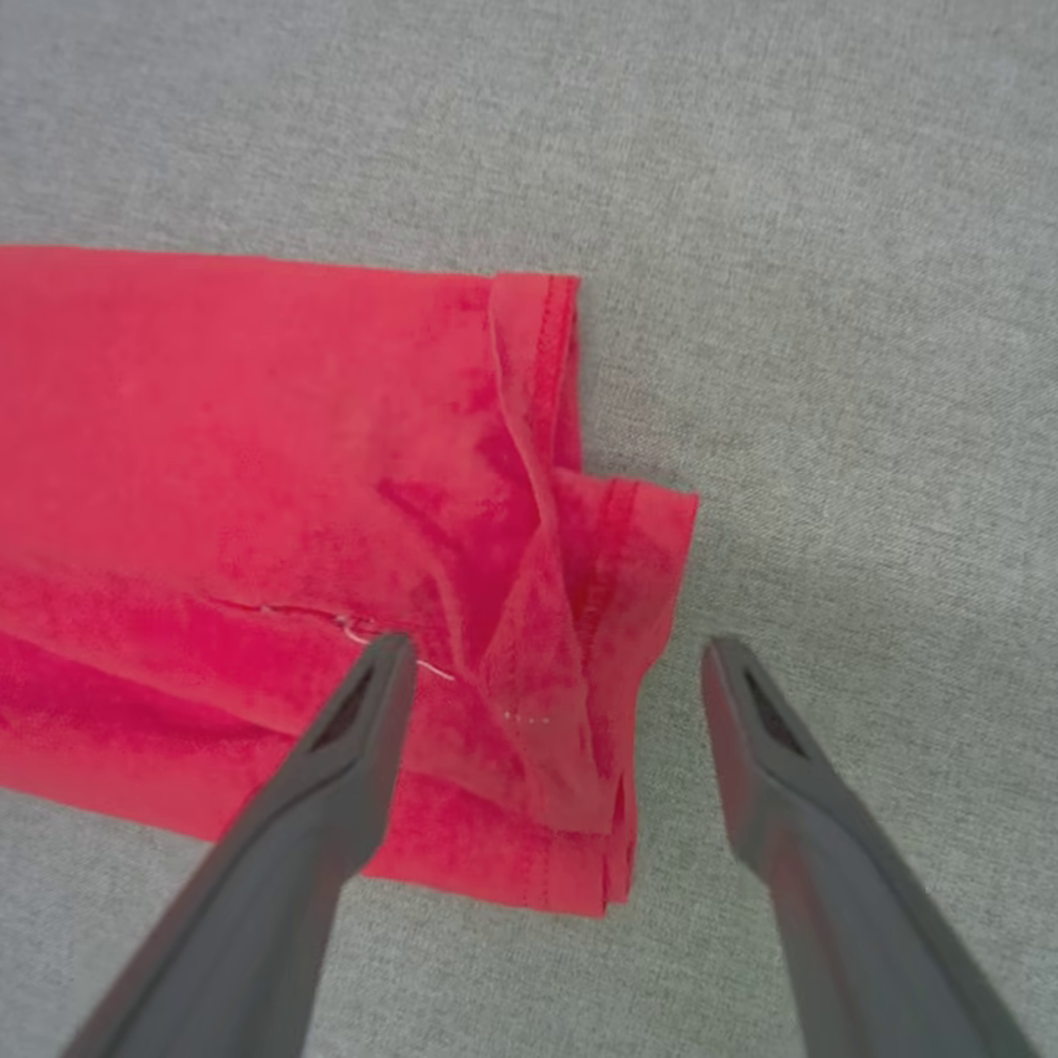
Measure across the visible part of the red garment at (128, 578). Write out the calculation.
True size ~ 13.3 cm
Opposite edges: (106, 812), (160, 255)
Size in the image = sqrt((160 - 106)**2 + (812 - 255)**2) = 560 px
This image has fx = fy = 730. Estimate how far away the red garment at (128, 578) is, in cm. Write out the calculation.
Depth = focal length * true size / size in the image = 730 * 13.3 / 560 = 17.3 cm
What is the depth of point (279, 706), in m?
0.16
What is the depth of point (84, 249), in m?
0.17
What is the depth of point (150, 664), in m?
0.17
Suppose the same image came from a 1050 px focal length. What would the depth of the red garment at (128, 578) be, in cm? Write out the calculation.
Depth = focal length * true size / size in the image = 1050 * 13.3 / 560 = 24.9 cm
